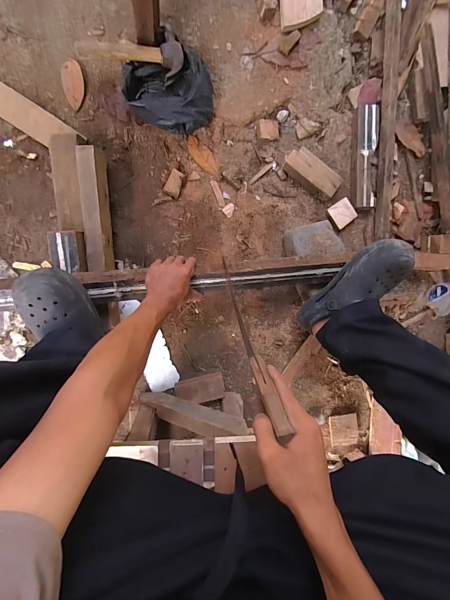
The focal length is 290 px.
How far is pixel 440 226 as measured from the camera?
0.759 m

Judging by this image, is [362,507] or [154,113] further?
[154,113]

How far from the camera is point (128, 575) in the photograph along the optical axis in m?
0.256

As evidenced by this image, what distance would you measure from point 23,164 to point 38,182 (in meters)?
0.048

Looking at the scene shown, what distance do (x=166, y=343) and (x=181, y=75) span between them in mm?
614

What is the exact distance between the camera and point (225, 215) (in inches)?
28.34

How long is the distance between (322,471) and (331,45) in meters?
0.915

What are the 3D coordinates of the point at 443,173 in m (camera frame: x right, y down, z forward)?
(0.541, -0.314, 0.719)

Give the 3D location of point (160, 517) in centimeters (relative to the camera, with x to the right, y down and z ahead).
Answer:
(-7.0, 23.5, 31.3)

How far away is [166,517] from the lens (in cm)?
31.6

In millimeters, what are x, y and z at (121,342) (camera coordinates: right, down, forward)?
(-130, 53, 365)

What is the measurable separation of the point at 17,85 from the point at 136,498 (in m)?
0.818

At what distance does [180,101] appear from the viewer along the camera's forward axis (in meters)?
0.625

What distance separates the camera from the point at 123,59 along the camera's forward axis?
2.037 feet

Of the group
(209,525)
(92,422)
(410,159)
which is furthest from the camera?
(410,159)

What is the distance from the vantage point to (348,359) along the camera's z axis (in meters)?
0.558

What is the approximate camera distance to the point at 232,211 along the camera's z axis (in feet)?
2.353

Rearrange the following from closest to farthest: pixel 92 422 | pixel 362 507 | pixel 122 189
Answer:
1. pixel 92 422
2. pixel 362 507
3. pixel 122 189

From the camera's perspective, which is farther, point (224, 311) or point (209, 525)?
point (224, 311)

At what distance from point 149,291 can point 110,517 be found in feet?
1.140

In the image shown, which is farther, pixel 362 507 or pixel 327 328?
pixel 327 328

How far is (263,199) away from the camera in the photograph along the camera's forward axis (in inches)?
28.58

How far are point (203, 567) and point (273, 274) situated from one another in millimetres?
475
